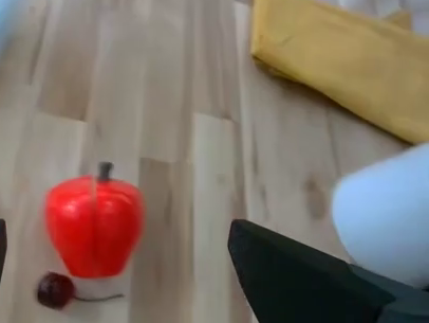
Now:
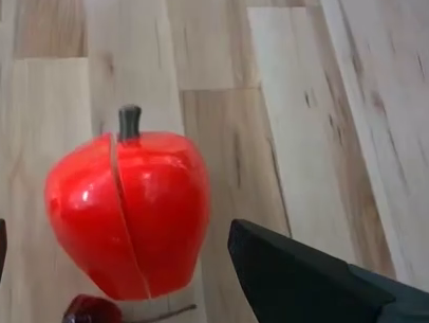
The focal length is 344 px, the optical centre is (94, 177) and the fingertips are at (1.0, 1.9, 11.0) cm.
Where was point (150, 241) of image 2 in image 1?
[103, 242]
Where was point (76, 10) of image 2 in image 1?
[84, 89]
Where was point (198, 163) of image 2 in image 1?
[139, 203]
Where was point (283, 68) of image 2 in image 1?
[209, 157]
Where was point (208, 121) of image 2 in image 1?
[154, 180]
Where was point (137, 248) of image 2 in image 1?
[95, 244]
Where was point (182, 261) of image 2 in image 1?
[119, 257]
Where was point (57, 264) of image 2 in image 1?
[40, 247]
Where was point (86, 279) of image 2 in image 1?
[59, 259]
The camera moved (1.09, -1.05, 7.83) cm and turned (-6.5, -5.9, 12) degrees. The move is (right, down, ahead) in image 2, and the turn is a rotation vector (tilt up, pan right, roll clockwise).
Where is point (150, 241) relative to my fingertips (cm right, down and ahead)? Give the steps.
Match in image 1: (103, 242)
Lens distortion: small
With the camera's turn undone = (103, 242) rotated by (6.5, 5.9, -12) degrees = (147, 196)
Shift in y = 196 − 241 = -45 px
Pixels from centre = 196 − 177 = 19 px
Depth = (focal length × move down − pixels from centre × move ahead) / shift = (344 × (-1.05) − 19 × 7.83) / (-45) = (-361.2 − 148.77) / (-45) = -509.97 / (-45) = 11.3 cm
Right of the camera = (x − centre x) × depth / focal length = (150 − 94) × 11.3 / 344 = 1.8 cm
Down from the camera = (y − centre y) × depth / focal length = (241 − 177) × 11.3 / 344 = 2.1 cm
From the fingertips = (right, down, depth) − fingertips = (1.8, 2.1, 11.3) − (1.0, 1.9, 11.0) = (0.8, 0.2, 0.3) cm
Would closing now pinch that exact spot? yes
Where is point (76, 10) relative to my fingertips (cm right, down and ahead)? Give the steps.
Match in image 1: (84, 89)
Lens distortion: small
With the camera's turn undone = (84, 89) rotated by (6.5, 5.9, -12) degrees = (97, 47)
Shift in y = 47 − 10 = 37 px
Pixels from centre = 47 − 177 = -130 px
Depth = (focal length × move down − pixels from centre × move ahead) / shift = (344 × (-1.05) − (-130) × 7.83) / 37 = (-361.2 − (-1017.9)) / 37 = 656.7 / 37 = 17.7 cm
Right of the camera = (x − centre x) × depth / focal length = (76 − 94) × 17.7 / 344 = -0.9 cm
Down from the camera = (y − centre y) × depth / focal length = (10 − 177) × 17.7 / 344 = -8.6 cm
From the fingertips = (right, down, depth) − fingertips = (-0.9, -8.6, 17.7) − (1.0, 1.9, 11.0) = (-1.9, -10.5, 6.7) cm
Would closing now pinch that exact spot? no
